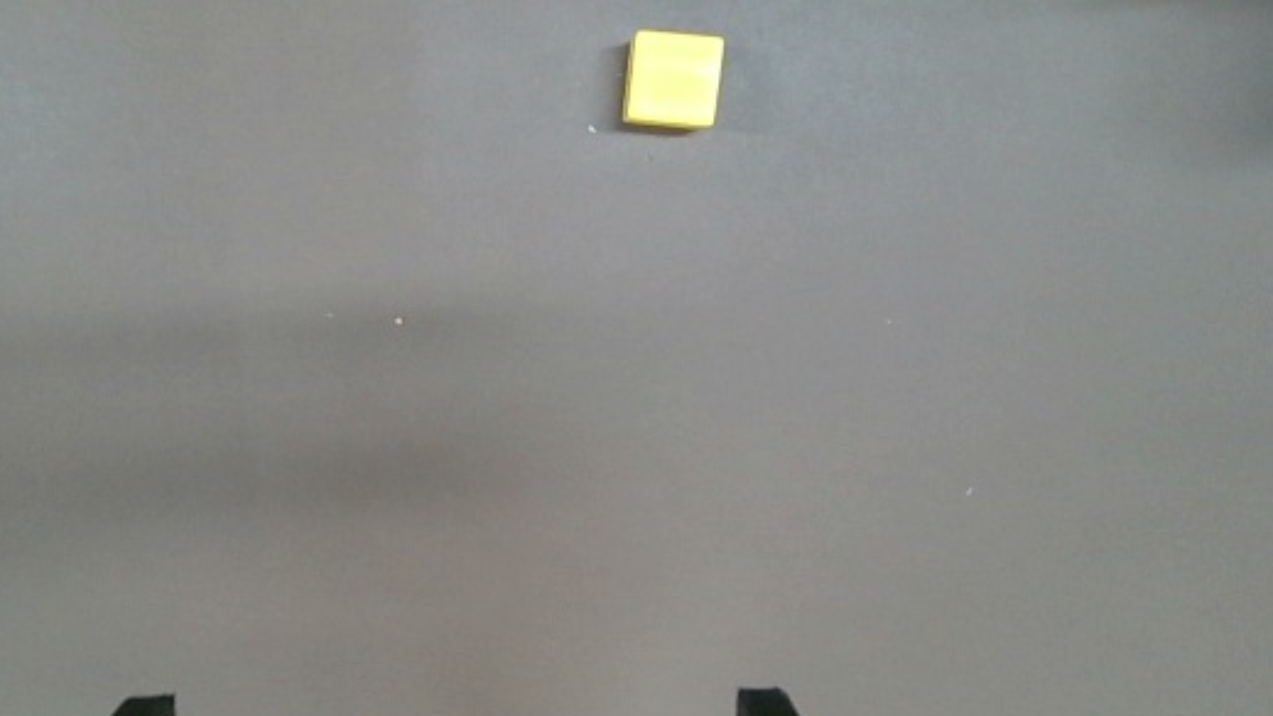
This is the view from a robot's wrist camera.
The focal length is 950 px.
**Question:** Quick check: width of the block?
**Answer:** ~2.0 in.

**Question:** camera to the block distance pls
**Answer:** ~21.2 in.

